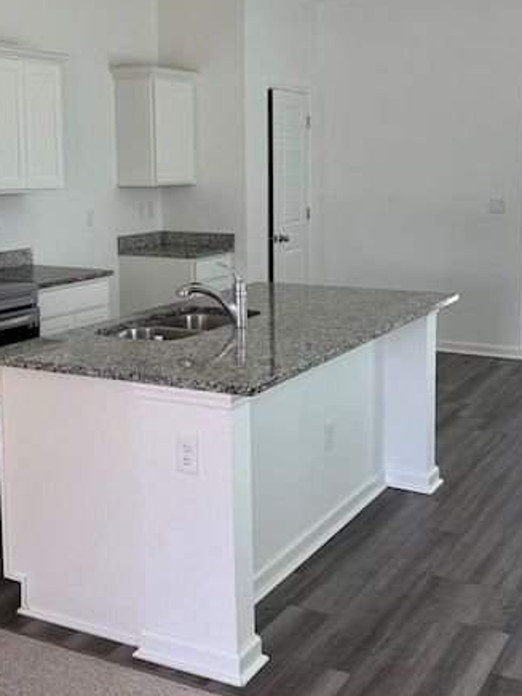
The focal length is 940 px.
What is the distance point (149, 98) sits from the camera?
6105 mm

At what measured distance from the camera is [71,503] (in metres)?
3.13

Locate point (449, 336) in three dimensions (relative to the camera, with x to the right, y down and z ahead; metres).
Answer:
(1.46, -0.10, 7.37)

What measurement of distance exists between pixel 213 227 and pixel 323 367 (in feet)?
10.2

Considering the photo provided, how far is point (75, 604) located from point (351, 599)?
3.19ft

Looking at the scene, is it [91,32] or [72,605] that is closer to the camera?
[72,605]

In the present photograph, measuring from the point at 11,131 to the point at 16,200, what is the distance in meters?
0.59

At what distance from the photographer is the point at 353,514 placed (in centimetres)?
416

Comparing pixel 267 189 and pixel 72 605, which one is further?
pixel 267 189

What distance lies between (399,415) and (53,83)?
272cm

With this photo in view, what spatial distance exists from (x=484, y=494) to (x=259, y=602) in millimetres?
1477

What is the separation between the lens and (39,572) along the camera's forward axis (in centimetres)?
324

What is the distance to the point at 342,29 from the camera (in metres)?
7.32

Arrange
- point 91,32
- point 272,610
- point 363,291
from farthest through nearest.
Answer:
point 91,32
point 363,291
point 272,610

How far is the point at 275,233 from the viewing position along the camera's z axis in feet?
22.9

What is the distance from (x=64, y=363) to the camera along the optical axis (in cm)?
294

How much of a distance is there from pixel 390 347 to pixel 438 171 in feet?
10.7

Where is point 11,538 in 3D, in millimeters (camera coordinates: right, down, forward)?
(-858, 651, 3270)

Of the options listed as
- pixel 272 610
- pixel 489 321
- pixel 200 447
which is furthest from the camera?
pixel 489 321

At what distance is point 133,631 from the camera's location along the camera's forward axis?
309cm

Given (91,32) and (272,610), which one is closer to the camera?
(272,610)

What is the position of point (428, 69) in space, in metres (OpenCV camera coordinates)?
(1.29, -2.14, 7.08)

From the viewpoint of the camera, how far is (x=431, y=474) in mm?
4471
